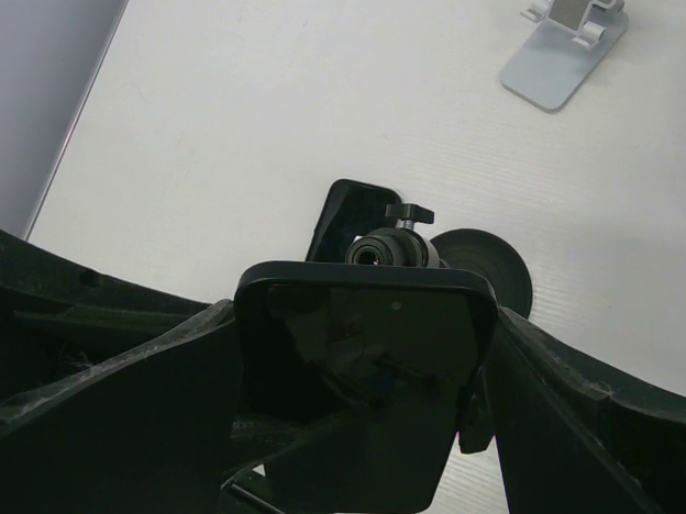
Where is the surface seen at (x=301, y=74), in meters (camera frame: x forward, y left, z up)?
(0.525, 0.045, 0.202)

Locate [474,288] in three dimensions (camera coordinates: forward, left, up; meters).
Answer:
(0.119, -0.033, -0.008)

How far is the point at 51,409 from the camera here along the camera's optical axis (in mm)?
64

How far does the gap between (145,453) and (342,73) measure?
483 millimetres

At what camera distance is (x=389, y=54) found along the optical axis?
48.9cm

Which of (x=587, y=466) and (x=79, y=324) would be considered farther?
(x=79, y=324)

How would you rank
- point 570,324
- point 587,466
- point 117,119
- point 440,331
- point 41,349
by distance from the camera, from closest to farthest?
point 587,466 → point 440,331 → point 41,349 → point 570,324 → point 117,119

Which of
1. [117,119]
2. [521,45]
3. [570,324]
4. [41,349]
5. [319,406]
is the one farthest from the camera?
[117,119]

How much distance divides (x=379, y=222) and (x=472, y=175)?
9.6 centimetres

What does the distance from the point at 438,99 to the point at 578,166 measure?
148 millimetres

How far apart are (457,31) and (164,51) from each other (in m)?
0.37

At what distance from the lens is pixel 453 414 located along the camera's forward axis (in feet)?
0.51

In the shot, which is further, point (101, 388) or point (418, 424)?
point (418, 424)

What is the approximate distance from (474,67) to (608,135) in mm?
141

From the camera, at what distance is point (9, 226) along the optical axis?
2.220 feet

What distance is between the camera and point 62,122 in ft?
2.29

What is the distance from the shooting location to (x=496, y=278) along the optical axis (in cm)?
39.4

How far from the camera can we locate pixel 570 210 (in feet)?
1.29

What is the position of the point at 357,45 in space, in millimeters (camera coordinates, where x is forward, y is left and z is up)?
(506, -17, 227)

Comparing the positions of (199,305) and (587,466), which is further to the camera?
(199,305)

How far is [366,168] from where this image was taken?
0.47m

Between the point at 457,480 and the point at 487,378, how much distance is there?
0.30 m

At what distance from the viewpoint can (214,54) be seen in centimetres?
57.9
